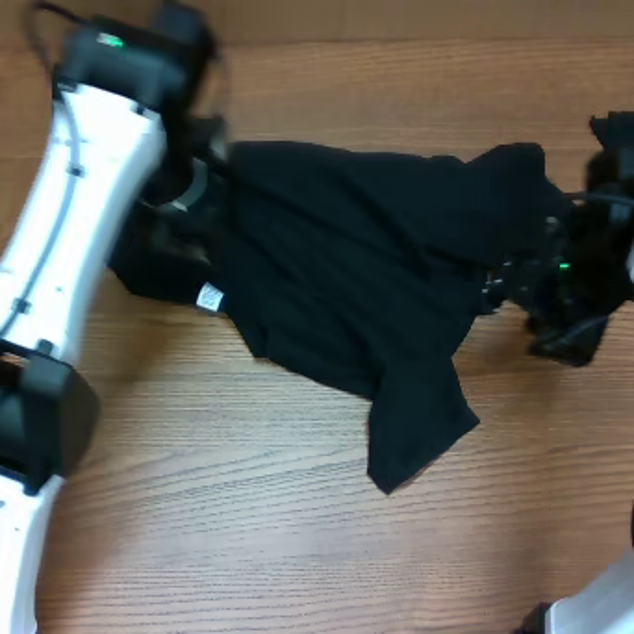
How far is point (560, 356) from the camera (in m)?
0.809
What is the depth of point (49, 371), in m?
0.500
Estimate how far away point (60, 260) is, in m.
0.523
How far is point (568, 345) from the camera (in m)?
0.780
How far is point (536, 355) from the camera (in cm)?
85.2
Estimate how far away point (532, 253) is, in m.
0.789
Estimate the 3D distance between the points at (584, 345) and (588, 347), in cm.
0.4
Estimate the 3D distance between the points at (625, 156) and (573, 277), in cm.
10.7
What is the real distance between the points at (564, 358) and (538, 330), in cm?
4.6
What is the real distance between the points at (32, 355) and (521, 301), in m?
0.468
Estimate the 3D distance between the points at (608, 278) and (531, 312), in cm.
8.6
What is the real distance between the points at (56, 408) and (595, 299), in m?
0.472
